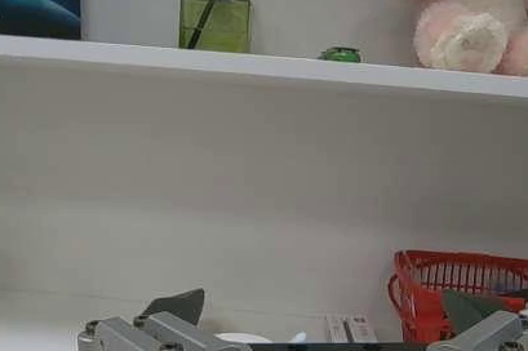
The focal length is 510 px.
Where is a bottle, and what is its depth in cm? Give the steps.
Location: (213, 23)
Edges: (181, 10), (250, 14)
Size in pixels = √((250 - 181)² + (14 - 10)²) = 69 px
Physical size ≈ 8.8 cm
Distance from the camera = focal length · physical size / size in pixels = 510 · 8.8 / 69 = 65.0 cm
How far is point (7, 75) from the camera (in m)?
0.703
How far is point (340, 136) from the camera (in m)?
0.703
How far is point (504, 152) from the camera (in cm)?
70.1
